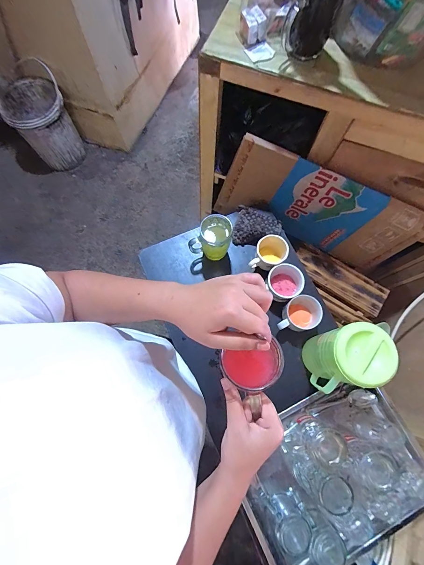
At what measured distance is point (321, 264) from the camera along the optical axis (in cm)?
83.5

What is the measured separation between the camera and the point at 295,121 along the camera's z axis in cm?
61.6

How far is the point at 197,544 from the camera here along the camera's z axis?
302 mm

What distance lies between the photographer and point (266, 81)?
21.08 inches

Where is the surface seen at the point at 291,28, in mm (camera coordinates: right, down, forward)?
(142, -454, 480)

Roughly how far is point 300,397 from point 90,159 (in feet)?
5.202

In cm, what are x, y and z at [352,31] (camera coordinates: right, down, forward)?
(26.4, -47.0, 50.4)

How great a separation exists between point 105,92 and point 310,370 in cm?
149.0

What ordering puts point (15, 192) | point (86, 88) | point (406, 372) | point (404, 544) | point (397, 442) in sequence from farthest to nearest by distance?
point (15, 192) > point (86, 88) > point (406, 372) > point (404, 544) > point (397, 442)

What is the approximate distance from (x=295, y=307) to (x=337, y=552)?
0.477m

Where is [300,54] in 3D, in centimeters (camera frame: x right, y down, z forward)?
(17.1, -43.9, 51.8)

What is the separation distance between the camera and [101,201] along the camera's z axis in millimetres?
1496

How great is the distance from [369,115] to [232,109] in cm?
30.3

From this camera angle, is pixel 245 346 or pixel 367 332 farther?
pixel 367 332

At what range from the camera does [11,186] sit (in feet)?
4.862

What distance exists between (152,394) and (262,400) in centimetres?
13.3

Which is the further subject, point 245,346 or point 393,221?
point 393,221

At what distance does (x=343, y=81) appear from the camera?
499 mm

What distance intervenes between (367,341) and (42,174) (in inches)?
68.04

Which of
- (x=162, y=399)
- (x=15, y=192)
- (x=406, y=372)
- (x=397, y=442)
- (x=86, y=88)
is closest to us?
(x=162, y=399)

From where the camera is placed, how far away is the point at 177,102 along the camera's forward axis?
1.608 meters

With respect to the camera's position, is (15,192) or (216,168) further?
(15,192)

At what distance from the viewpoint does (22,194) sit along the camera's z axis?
4.896 feet
